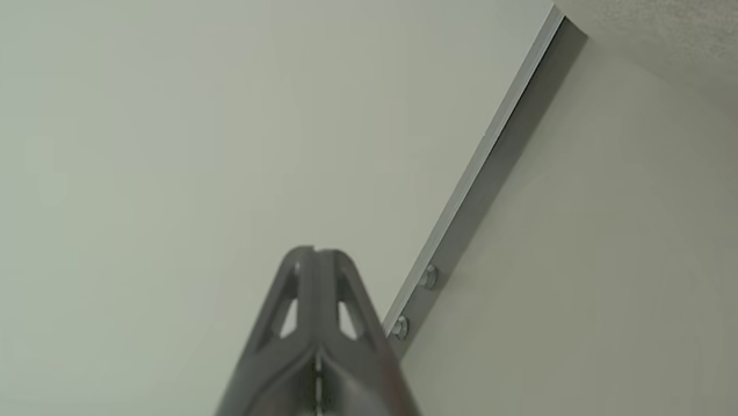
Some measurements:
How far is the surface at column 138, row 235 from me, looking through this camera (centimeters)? Looks like 66.0 cm.
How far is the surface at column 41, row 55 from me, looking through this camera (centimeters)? Looks like 53.3 cm.
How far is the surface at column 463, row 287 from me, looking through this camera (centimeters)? Looks like 82.3 cm.
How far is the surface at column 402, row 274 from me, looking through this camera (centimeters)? Looks like 80.4 cm.
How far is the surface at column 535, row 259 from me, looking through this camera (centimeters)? Looks like 71.4 cm.
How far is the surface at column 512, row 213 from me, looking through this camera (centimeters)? Looks like 77.2 cm.
